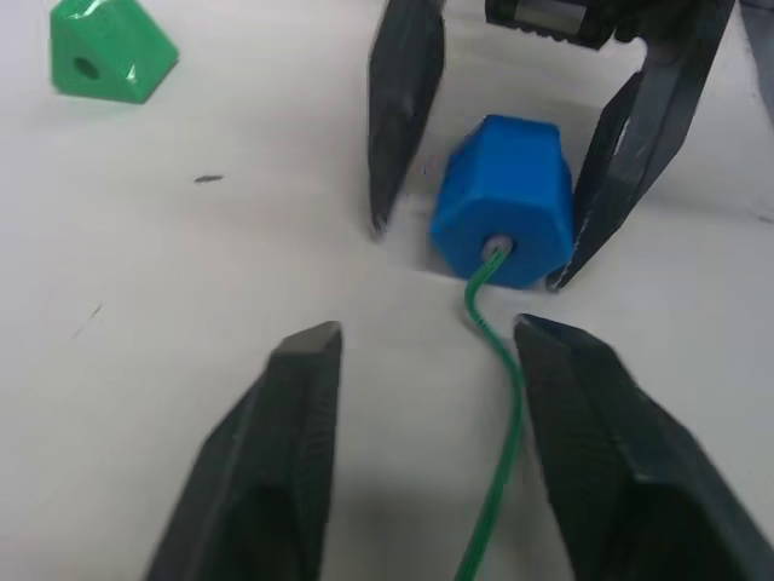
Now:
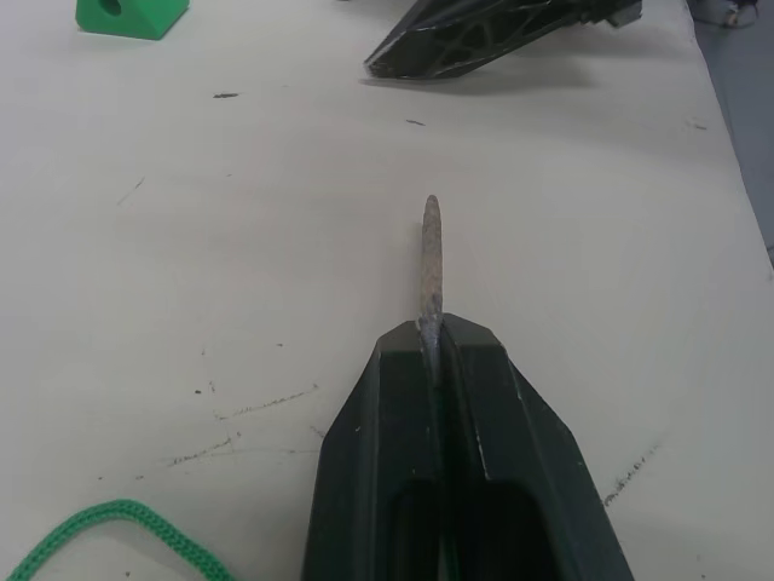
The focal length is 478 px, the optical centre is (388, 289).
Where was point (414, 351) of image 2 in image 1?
on the gripper
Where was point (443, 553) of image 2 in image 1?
on the gripper
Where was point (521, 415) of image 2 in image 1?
on the gripper
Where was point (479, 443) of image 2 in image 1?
on the gripper
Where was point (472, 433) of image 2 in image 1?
on the gripper
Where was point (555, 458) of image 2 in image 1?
on the gripper
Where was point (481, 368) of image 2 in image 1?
on the gripper
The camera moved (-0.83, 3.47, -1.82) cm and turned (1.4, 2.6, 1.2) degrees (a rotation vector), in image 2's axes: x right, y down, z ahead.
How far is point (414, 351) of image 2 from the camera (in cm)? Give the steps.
In image 1: it moves with the camera, so can't triangulate
Depth by eye: about 7.6 cm
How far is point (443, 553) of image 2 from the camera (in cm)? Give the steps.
In image 1: it moves with the camera, so can't triangulate
Depth by eye: about 6.4 cm
